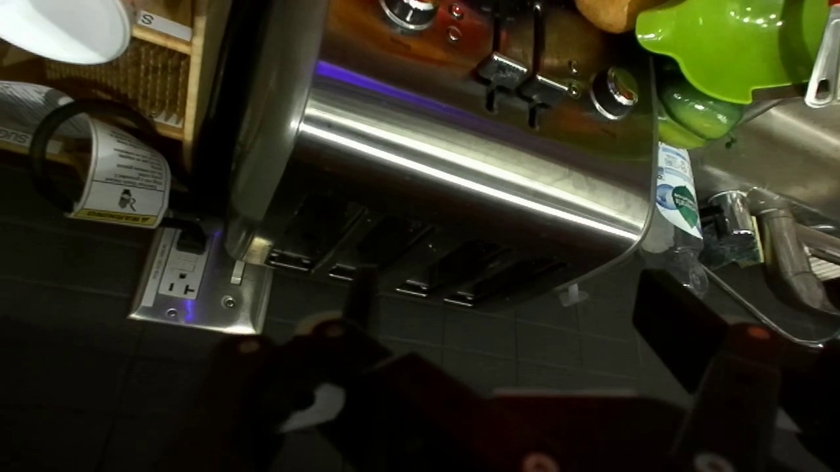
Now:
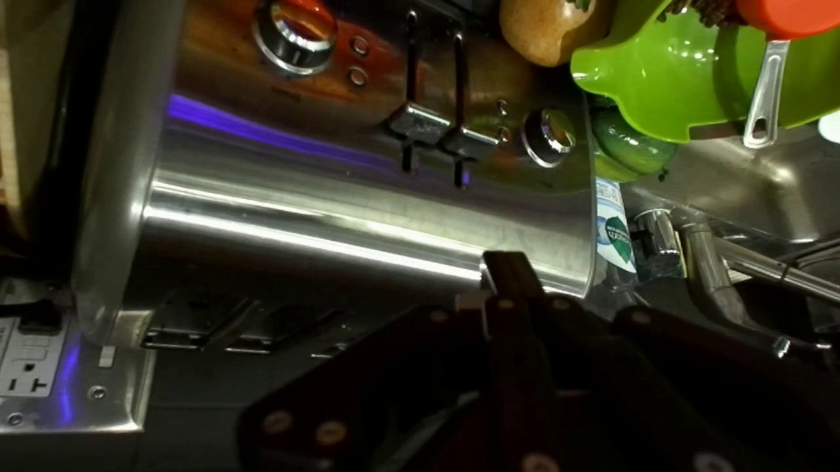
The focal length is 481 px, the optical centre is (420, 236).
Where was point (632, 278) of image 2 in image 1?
[698, 244]
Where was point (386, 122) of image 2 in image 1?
[475, 70]
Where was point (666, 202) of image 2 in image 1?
[742, 184]
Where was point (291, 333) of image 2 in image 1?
[384, 261]
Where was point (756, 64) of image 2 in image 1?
[820, 29]
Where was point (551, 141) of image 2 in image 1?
[616, 96]
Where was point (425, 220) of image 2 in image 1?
[502, 152]
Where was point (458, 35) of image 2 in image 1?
[537, 6]
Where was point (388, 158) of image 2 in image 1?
[475, 100]
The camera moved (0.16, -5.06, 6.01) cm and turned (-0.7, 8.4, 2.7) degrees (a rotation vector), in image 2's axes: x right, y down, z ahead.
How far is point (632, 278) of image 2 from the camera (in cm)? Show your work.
Match in image 1: (698, 244)
Lens distortion: small
With the camera's turn undone = (698, 244) rotated by (0.7, -8.4, -2.7) degrees = (611, 227)
Parallax in y = 227 − 278 = -51 px
Pixels from centre = 227 − 236 = -9 px
Depth = (focal length × move down − pixels from centre × move ahead) ÷ parallax = (481 × (-5.06) − (-9) × 6.01) ÷ (-51) = (-2433.86 − (-54.09)) ÷ (-51) = -2379.77 ÷ (-51) = 46.7 cm
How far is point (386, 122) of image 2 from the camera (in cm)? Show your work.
Match in image 1: (475, 70)
Lens distortion: small
With the camera's turn undone = (475, 70) rotated by (0.7, -8.4, -2.7) degrees = (396, 63)
Parallax in y = 63 − 122 = -59 px
Pixels from centre = 63 − 236 = -173 px
Depth = (focal length × move down − pixels from centre × move ahead) ÷ parallax = (481 × (-5.06) − (-173) × 6.01) ÷ (-59) = (-2433.86 − (-1039.73)) ÷ (-59) = -1394.13 ÷ (-59) = 23.6 cm
